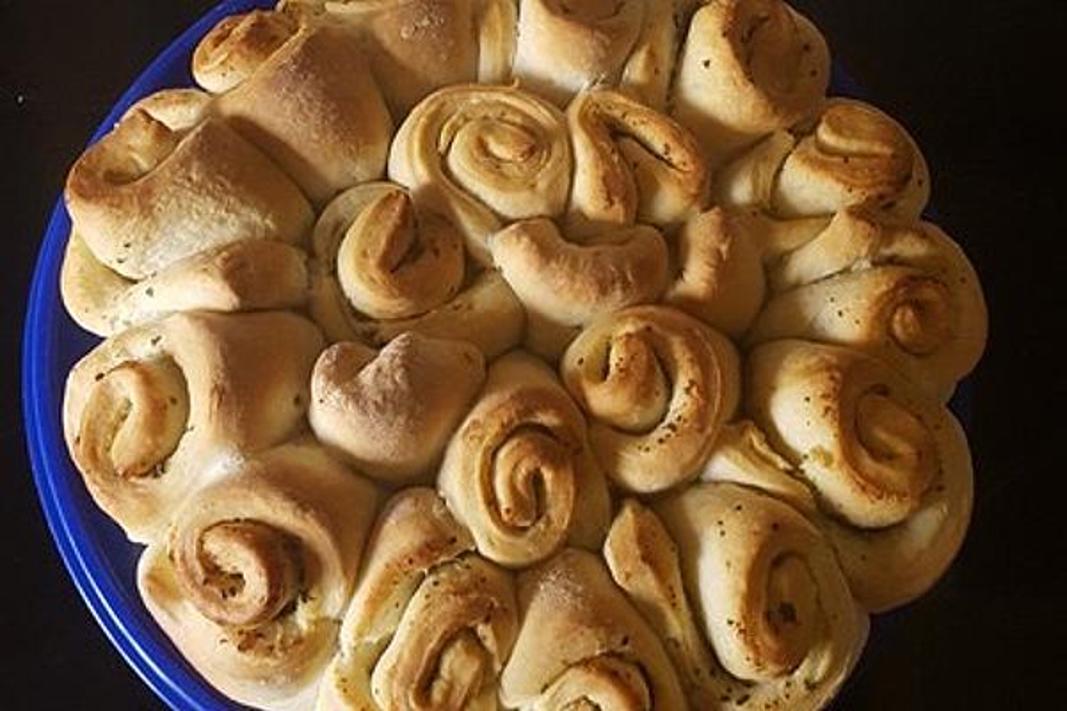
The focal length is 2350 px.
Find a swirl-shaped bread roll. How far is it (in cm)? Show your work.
Position in the image: (866, 464)
Edge pixels: (788, 340), (938, 578)
Apparent span = sqrt((938 - 788)^2 + (578 - 340)^2) = 281 px
True span: about 7.7 cm
Depth = focal length * true span / apparent span = 2350 * 7.7 / 281 = 64.4 cm
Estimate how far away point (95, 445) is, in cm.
63.4
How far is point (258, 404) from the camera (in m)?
0.62
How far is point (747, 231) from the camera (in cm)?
66.2
